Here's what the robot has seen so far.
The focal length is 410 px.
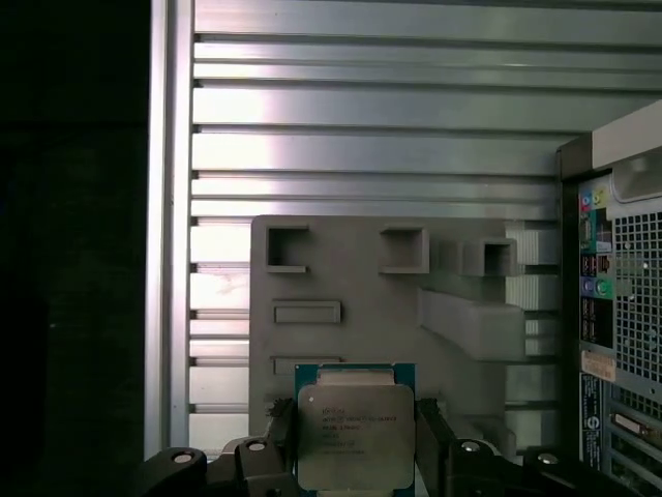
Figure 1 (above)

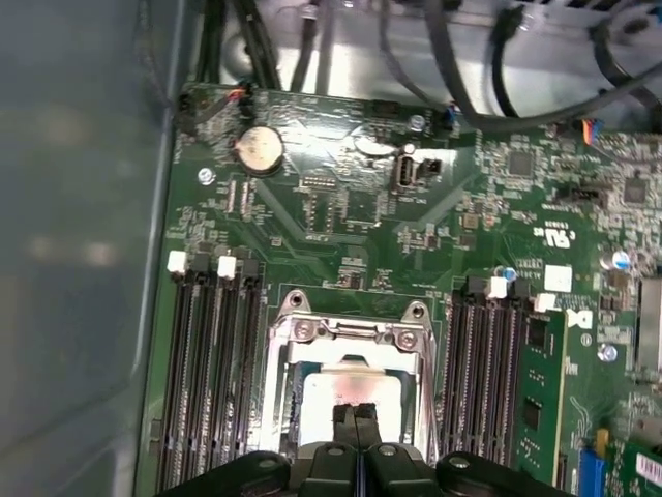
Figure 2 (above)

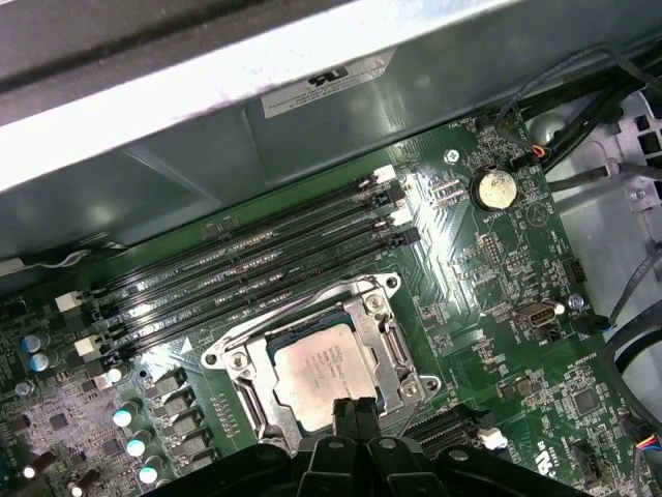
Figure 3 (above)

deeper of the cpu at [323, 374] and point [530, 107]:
point [530, 107]
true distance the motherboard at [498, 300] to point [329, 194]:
4.0 inches
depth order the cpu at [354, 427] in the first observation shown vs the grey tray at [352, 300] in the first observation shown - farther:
the grey tray
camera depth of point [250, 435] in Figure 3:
7.8 inches
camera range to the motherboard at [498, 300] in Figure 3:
8.3 inches
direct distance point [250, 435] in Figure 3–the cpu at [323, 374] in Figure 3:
1.9 inches
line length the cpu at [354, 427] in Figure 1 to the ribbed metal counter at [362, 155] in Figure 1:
9.9 inches
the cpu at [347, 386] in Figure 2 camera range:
7.0 inches
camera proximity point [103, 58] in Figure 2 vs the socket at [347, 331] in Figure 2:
point [103, 58] in Figure 2
